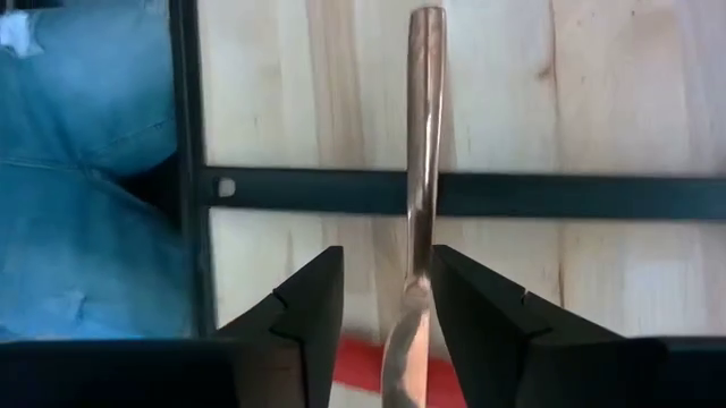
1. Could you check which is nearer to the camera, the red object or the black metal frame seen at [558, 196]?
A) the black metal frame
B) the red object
A) the black metal frame
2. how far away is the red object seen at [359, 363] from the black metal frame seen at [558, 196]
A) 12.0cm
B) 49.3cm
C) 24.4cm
A) 12.0cm
